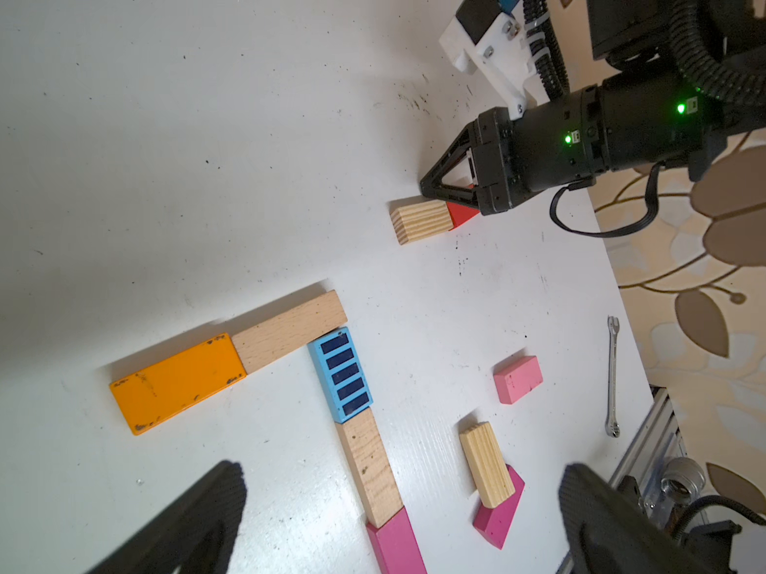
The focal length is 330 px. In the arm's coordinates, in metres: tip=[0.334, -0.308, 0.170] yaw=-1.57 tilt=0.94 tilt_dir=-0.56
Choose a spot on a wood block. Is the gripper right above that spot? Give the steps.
Wood block: pixel (479, 442)
Where the gripper would land: (269, 433)
Error right in the picture ≈ 0.177 m
Error up in the picture ≈ -0.017 m
Picture right, in the arm's axes = (cos(yaw), sin(yaw)) = (cos(-1.57), sin(-1.57)) = (0.001, -1.000)
Picture up, in the arm's axes = (-sin(yaw), cos(yaw)) = (1.000, 0.001)
Move = error right · picture right + error up · picture up = 0.177 · (0.001, -1.000) + (-0.017) · (1.000, 0.001) = (-0.017, -0.177) m
Target = tip + move = (0.334, -0.308) + (-0.017, -0.177) = (0.317, -0.485) m
Distance to move = √((-0.017)² + (-0.177)²) = 0.178 m
Lined up (within 0.02 m)? 0.178 ≥ 0.02, so no
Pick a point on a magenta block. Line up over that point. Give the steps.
Magenta block: pixel (397, 552)
Where the gripper would land: (269, 433)
Error right in the picture ≈ 0.093 m
Error up in the picture ≈ -0.080 m
Picture right, in the arm's axes = (cos(yaw), sin(yaw)) = (cos(-1.57), sin(-1.57)) = (0.001, -1.000)
Picture up, in the arm's axes = (-sin(yaw), cos(yaw)) = (1.000, 0.001)
Move = error right · picture right + error up · picture up = 0.093 · (0.001, -1.000) + (-0.080) · (1.000, 0.001) = (-0.080, -0.093) m
Target = tip + move = (0.334, -0.308) + (-0.080, -0.093) = (0.254, -0.401) m
Distance to move = √((-0.080)² + (-0.093)²) = 0.123 m
Already lined up (within 0.02 m)? 0.123 ≥ 0.02, so no
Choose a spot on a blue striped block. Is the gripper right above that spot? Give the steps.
Blue striped block: pixel (338, 366)
Where the gripper would land: (269, 433)
Error right in the picture ≈ 0.038 m
Error up in the picture ≈ 0.040 m
Picture right, in the arm's axes = (cos(yaw), sin(yaw)) = (cos(-1.57), sin(-1.57)) = (0.001, -1.000)
Picture up, in the arm's axes = (-sin(yaw), cos(yaw)) = (1.000, 0.001)
Move = error right · picture right + error up · picture up = 0.038 · (0.001, -1.000) + 0.040 · (1.000, 0.001) = (0.040, -0.038) m
Target = tip + move = (0.334, -0.308) + (0.040, -0.038) = (0.374, -0.346) m
Distance to move = √(0.040² + (-0.038)²) = 0.055 m
Lined up (within 0.02 m)? 0.055 ≥ 0.02, so no
